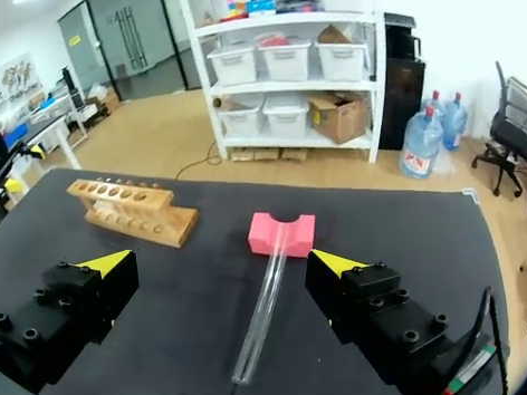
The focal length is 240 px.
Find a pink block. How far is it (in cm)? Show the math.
Pixel: (265, 228)
Endpoints: (249, 232), (313, 237)
Size in the image = √((313 - 249)² + (237 - 232)²) = 64 px
Real size ≈ 7.9 cm
Distance from the camera = focal length × real size / size in the image = 240 × 7.9 / 64 = 29.6 cm
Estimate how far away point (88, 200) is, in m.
0.40
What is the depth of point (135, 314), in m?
0.25
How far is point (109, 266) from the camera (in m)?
0.08
